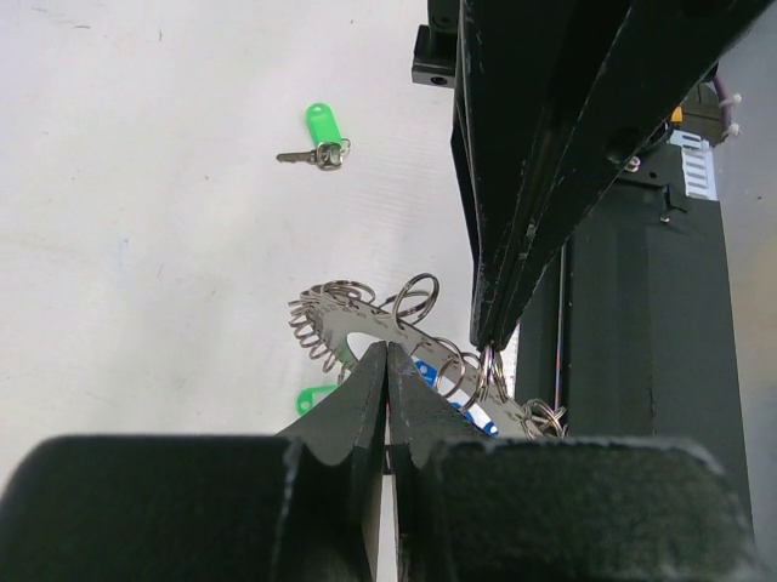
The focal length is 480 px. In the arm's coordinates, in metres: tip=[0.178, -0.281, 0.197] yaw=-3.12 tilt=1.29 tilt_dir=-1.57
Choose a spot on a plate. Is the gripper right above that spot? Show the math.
Plate: pixel (352, 317)
Where the gripper would land: (364, 430)
Error right in the picture ≈ -0.010 m
Error up in the picture ≈ 0.028 m
Picture right, in the arm's axes = (cos(yaw), sin(yaw)) = (cos(-3.12), sin(-3.12)) = (-1.000, -0.022)
Picture up, in the arm's axes = (-sin(yaw), cos(yaw)) = (0.022, -1.000)
Move = error right × picture right + error up × picture up = -0.010 × (-1.000, -0.022) + 0.028 × (0.022, -1.000) = (0.011, -0.028) m
Goal = tip + move = (0.178, -0.281) + (0.011, -0.028) = (0.189, -0.309) m
Length of the move = √(0.011² + (-0.028)²) = 0.030 m
Lined up (within 0.02 m)? 0.030 ≥ 0.02, so no
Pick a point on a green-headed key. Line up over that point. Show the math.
Green-headed key: pixel (319, 127)
Where the gripper would land: (364, 430)
Error right in the picture ≈ -0.043 m
Error up in the picture ≈ 0.240 m
Picture right, in the arm's axes = (cos(yaw), sin(yaw)) = (cos(-3.12), sin(-3.12)) = (-1.000, -0.022)
Picture up, in the arm's axes = (-sin(yaw), cos(yaw)) = (0.022, -1.000)
Move = error right × picture right + error up × picture up = -0.043 × (-1.000, -0.022) + 0.240 × (0.022, -1.000) = (0.048, -0.239) m
Goal = tip + move = (0.178, -0.281) + (0.048, -0.239) = (0.226, -0.520) m
Length of the move = √(0.048² + (-0.239)²) = 0.244 m
Lined up before the move (within 0.02 m)? 0.244 ≥ 0.02, so no
